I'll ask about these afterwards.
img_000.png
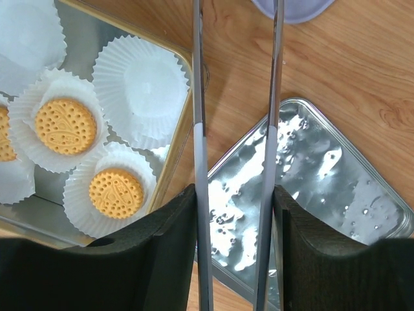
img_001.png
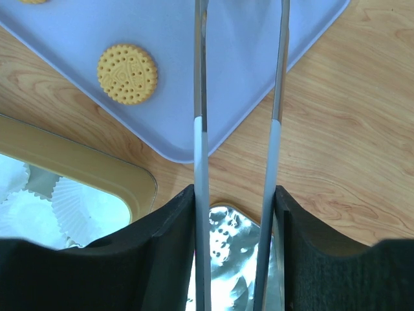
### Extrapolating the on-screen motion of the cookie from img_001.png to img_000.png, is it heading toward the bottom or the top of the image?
the bottom

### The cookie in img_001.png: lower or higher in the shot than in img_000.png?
higher

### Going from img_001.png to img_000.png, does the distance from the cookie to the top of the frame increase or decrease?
increase

